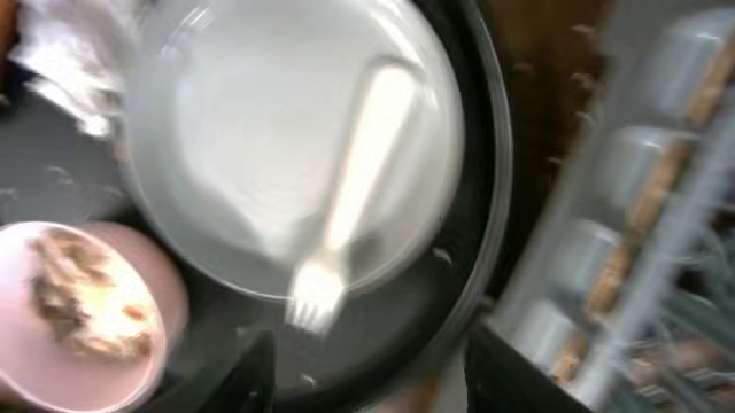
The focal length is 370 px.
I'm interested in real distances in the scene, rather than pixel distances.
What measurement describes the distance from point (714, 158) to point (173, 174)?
26.1 centimetres

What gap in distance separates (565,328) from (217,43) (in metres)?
0.235

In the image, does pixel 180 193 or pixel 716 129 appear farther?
pixel 180 193

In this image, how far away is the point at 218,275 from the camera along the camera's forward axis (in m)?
0.238

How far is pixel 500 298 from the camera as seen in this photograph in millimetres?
221

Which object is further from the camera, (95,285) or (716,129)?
(95,285)

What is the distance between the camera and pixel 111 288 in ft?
0.775

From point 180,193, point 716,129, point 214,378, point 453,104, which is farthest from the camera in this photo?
point 180,193

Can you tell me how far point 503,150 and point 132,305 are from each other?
0.809 ft

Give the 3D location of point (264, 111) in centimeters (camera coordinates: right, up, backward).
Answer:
(-5.9, 5.5, -22.0)

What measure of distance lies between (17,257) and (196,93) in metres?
0.149

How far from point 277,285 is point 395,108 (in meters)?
0.133

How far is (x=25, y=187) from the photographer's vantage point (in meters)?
0.249

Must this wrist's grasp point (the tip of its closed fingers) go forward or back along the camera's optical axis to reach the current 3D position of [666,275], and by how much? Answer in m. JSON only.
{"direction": "forward", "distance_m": 0.037}

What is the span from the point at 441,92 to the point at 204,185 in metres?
0.153

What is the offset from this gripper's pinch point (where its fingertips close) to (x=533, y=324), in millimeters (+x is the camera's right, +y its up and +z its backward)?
(83, -23, -87)

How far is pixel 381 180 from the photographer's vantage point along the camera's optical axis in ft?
0.718

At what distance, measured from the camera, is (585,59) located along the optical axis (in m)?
0.197

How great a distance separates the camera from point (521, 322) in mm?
188

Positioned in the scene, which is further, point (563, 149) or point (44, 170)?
point (44, 170)

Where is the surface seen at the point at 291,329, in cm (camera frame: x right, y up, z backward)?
(-4.9, -8.4, -24.9)

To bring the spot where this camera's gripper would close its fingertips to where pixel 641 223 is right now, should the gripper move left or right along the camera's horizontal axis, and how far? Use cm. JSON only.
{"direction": "right", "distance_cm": 10.8}

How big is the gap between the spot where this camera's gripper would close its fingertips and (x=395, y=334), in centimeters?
15.5

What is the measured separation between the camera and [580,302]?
0.531 ft

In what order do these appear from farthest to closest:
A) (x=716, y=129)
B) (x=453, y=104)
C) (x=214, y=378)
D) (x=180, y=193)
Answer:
(x=180, y=193) → (x=453, y=104) → (x=716, y=129) → (x=214, y=378)

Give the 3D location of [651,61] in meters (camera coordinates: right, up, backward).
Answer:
(0.122, 0.061, -0.157)

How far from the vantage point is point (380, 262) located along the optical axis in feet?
0.757
